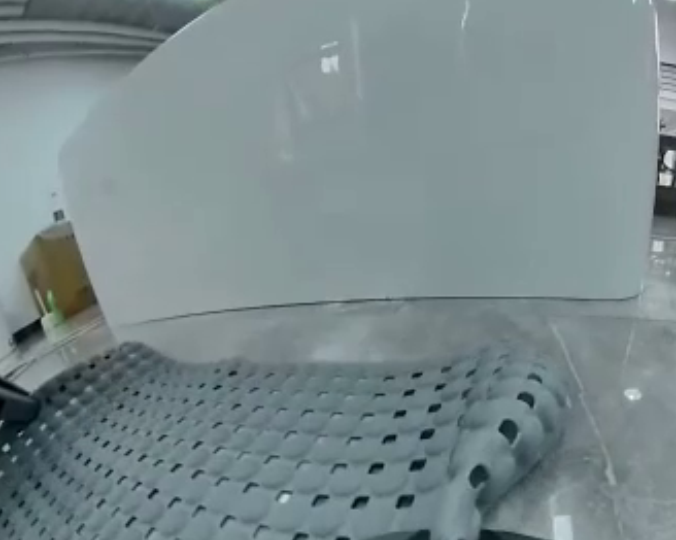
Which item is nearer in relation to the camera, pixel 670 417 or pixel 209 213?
pixel 670 417

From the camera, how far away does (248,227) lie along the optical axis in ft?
1.867

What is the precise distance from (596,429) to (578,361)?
3.64 inches

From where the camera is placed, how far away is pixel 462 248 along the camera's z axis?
1.330 feet

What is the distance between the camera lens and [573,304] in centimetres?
33.1

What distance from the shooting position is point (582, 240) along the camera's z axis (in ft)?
1.068

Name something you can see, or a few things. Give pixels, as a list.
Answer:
- mat (254,448)

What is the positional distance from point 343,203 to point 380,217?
59 millimetres

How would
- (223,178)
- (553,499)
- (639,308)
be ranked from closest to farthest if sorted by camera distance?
(553,499) < (639,308) < (223,178)

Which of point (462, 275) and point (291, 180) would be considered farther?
point (291, 180)

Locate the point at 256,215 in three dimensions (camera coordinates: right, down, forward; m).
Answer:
(-0.132, -0.090, 0.553)

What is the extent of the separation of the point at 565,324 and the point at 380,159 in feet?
1.040

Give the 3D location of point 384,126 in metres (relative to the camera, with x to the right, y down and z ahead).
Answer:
(0.051, -0.189, 0.422)

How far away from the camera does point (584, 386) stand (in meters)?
0.177

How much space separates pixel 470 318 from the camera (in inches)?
13.73

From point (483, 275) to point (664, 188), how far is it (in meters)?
3.237

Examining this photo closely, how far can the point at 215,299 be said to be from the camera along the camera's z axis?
0.655 metres

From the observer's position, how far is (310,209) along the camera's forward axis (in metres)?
0.503
